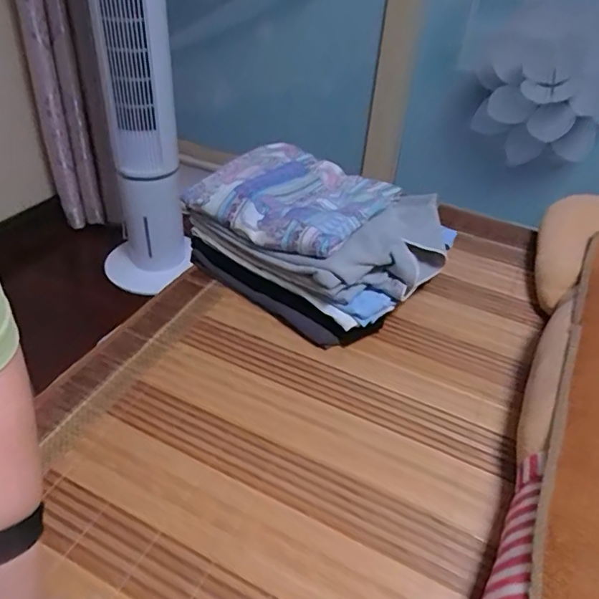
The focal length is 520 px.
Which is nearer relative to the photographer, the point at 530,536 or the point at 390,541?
the point at 530,536

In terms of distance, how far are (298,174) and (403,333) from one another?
1.092 feet

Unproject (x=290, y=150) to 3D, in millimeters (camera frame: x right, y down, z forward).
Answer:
(-17, -275, 967)

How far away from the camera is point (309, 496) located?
580 mm

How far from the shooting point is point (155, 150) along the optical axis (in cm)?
147.4

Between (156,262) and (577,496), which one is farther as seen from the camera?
(156,262)

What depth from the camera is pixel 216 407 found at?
66.6cm

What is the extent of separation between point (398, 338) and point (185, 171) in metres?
1.463

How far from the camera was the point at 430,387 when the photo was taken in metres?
0.726

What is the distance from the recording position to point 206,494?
575 mm

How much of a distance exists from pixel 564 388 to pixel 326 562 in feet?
1.063

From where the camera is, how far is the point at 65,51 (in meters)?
1.598

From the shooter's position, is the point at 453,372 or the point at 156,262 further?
the point at 156,262

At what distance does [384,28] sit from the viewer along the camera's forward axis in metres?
1.550

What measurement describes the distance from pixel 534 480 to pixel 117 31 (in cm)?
133.7

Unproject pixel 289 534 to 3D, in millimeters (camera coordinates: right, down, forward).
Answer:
(-10, 244, 542)

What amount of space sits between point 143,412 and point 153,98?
1020 mm

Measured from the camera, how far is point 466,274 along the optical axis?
3.096ft

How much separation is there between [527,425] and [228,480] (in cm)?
34.8

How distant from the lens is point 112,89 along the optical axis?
1.391 meters

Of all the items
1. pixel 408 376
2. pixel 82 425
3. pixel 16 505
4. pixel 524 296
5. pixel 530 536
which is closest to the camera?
pixel 16 505

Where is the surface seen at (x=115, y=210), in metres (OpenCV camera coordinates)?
(-0.637, -0.309, 1.813)

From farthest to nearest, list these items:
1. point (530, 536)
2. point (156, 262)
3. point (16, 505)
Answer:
point (156, 262)
point (530, 536)
point (16, 505)
